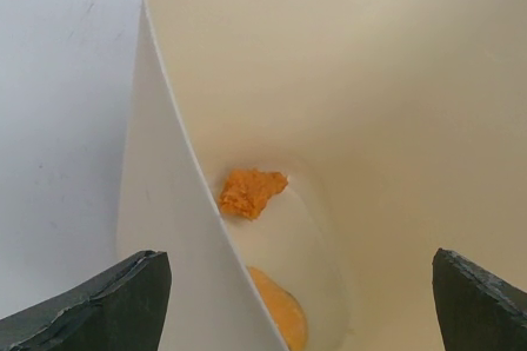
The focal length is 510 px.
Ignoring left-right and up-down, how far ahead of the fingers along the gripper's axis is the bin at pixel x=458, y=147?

About 0.167m along the axis.

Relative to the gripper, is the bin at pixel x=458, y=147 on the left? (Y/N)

N

